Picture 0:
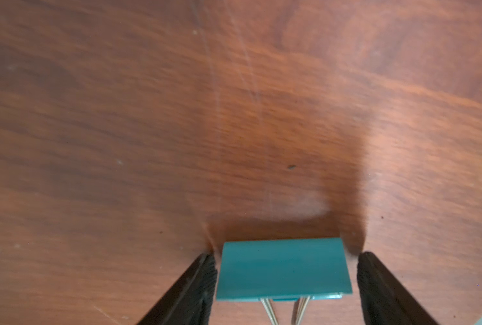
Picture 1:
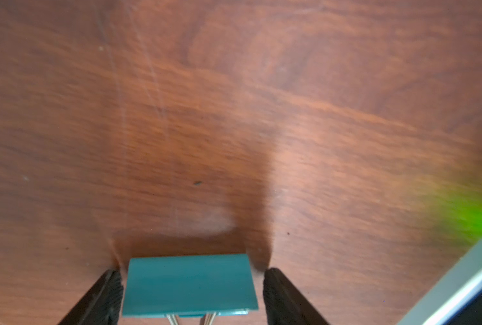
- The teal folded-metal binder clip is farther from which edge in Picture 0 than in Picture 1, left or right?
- Left.
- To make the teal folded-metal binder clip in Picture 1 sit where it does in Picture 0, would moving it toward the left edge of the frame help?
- No.
